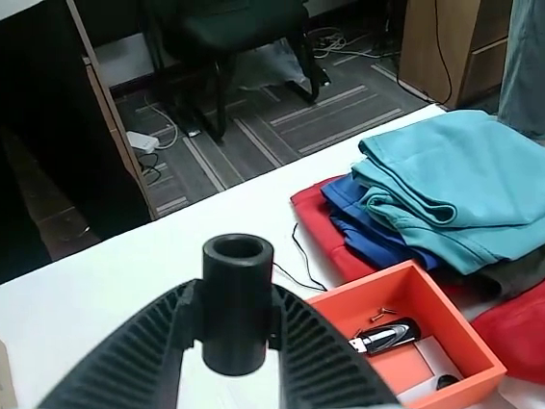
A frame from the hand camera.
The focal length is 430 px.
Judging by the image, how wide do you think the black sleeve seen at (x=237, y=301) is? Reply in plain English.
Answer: Approximately 2.0 cm.
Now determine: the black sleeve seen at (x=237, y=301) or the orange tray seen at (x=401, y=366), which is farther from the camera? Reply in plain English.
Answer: The orange tray is deeper.
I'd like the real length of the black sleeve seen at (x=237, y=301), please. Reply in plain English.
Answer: Roughly 4.4 cm.
